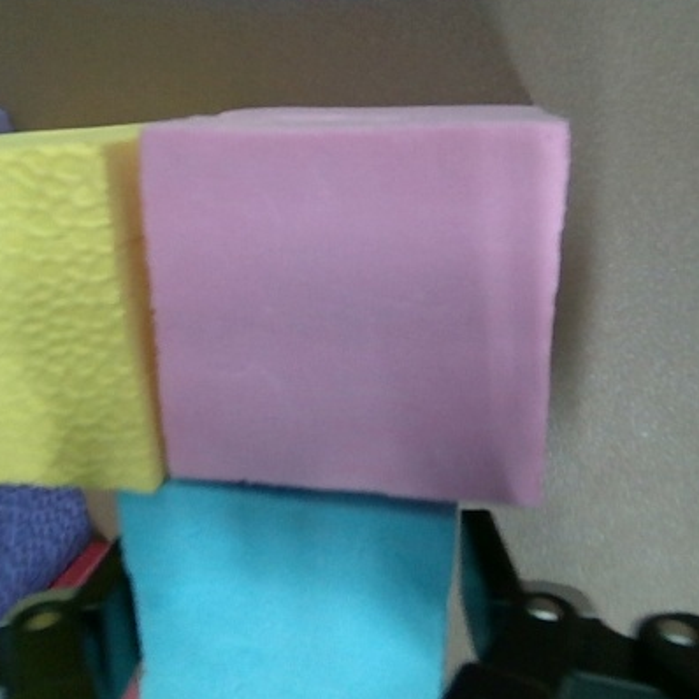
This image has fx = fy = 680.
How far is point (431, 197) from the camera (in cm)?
9.4
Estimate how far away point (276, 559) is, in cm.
11.6
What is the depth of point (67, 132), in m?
0.156
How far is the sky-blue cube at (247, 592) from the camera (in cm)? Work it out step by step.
Real size ≈ 5.8 cm
Opposite edges: (134, 592), (450, 592)
Apparent size = 450 − 134 = 316 px
Distance from the camera = focal length × real size / apparent size = 680 × 5.8 / 316 = 12.5 cm
